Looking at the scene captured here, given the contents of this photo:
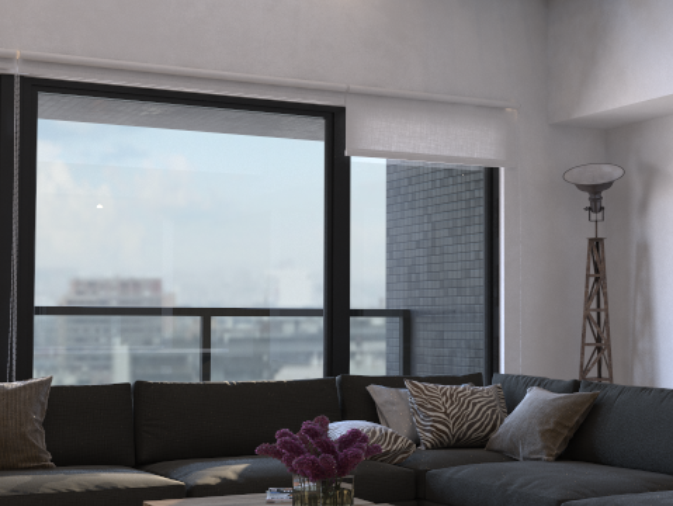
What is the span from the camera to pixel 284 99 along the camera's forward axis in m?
6.23

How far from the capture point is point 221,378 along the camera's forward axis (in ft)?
20.0

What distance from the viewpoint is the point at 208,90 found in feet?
19.8

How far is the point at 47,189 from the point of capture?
19.0 feet

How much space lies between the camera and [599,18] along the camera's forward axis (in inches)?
255

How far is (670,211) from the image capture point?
6.51 meters

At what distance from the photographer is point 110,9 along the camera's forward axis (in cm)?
588

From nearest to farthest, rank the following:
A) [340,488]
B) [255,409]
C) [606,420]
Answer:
[340,488] < [606,420] < [255,409]

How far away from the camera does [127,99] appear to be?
596 cm

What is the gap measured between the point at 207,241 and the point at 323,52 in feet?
3.71

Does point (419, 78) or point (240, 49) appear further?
point (419, 78)

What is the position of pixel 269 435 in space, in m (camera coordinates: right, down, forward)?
(-0.29, 0.80, 5.50)

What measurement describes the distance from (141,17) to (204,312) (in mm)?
1428

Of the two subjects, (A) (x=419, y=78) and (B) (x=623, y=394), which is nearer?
(B) (x=623, y=394)

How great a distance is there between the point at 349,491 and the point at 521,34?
3816mm

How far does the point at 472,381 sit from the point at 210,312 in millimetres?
1321

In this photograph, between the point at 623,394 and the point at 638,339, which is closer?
the point at 623,394

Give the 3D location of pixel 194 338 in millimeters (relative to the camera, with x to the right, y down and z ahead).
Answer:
(-679, 410, 6057)

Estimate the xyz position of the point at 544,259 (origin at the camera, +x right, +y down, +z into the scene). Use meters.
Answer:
(1.15, 0.04, 6.83)

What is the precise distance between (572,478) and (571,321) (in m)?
2.51

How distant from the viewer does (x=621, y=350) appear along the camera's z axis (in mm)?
6852

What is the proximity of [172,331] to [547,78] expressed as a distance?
99.9 inches

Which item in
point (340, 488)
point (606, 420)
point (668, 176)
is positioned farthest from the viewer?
point (668, 176)
